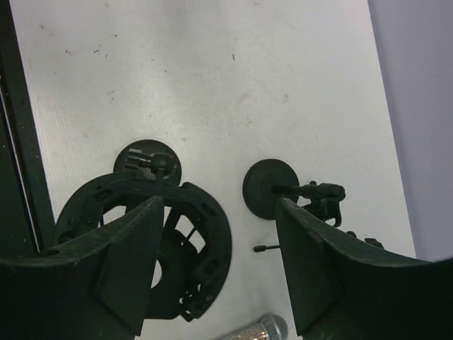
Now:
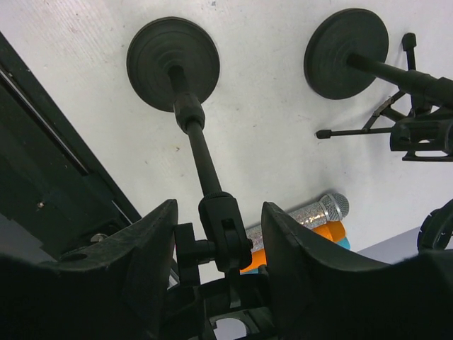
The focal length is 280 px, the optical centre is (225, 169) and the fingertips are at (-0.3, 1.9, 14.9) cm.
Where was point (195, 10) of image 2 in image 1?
[171, 140]
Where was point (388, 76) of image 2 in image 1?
[295, 191]
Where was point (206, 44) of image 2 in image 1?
[174, 161]
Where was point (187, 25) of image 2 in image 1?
[164, 146]
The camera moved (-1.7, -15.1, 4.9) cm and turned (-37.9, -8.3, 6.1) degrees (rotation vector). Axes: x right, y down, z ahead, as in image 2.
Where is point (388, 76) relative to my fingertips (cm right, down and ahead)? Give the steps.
Match in image 1: (295, 191)
Lens distortion: small
Corrected for the turn = (295, 191) rotated by (37.9, 8.3, -6.1) degrees = (352, -34)
Shift in y = -34 - 76 = -110 px
Pixels from centre = -34 - 169 = -203 px
Depth = (focal length * move down - pixels from centre * move ahead) / shift = (280 * (-15.1) - (-203) * 4.9) / (-110) = (-4228 - (-994.7)) / (-110) = -3233.3 / (-110) = 29.4 cm
Right of the camera ≈ 17.4 cm
Down from the camera ≈ -9.9 cm
Offset = (right, down, depth) - fingertips = (17.4, -9.9, 29.4) - (-0.3, 1.9, 14.9) = (17.7, -11.8, 14.5) cm
Would closing now pinch that exact spot? no
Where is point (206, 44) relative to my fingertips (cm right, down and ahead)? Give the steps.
Match in image 1: (174, 161)
Lens distortion: small
Corrected for the turn = (174, 161) rotated by (37.9, 8.3, -6.1) degrees = (196, -54)
Shift in y = -54 - 44 = -98 px
Pixels from centre = -54 - 169 = -223 px
Depth = (focal length * move down - pixels from centre * move ahead) / shift = (280 * (-15.1) - (-223) * 4.9) / (-98) = (-4228 - (-1092.7)) / (-98) = -3135.3 / (-98) = 32.0 cm
Right of the camera = (x - centre x) * depth / focal length = (206 - 225) * 32.0 / 280 = -2.2 cm
Down from the camera = (y - centre y) * depth / focal length = (44 - 169) * 32.0 / 280 = -14.3 cm
Offset = (right, down, depth) - fingertips = (-2.2, -14.3, 32.0) - (-0.3, 1.9, 14.9) = (-1.9, -16.2, 17.1) cm
Would closing now pinch that exact spot? no
